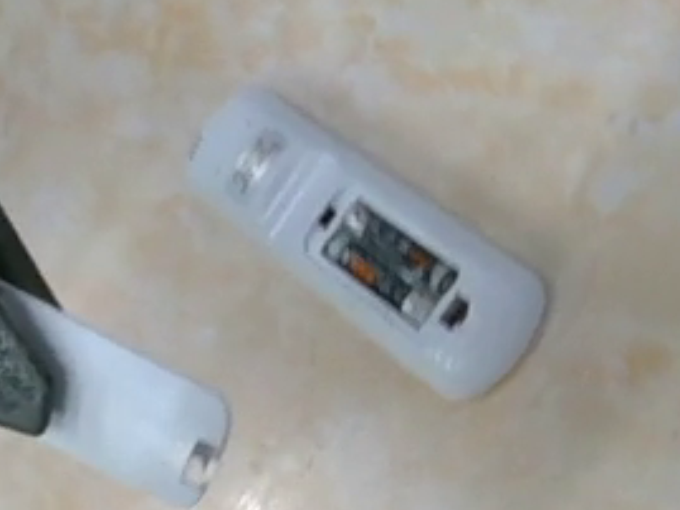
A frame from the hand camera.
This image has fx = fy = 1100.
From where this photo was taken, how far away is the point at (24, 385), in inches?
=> 7.7 in
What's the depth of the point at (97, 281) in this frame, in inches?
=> 16.6 in
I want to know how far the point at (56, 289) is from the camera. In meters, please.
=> 0.429 m
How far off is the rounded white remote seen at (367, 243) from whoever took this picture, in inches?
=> 13.8 in
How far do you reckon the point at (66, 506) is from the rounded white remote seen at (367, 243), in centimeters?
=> 15.6 cm
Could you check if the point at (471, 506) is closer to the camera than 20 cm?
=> no
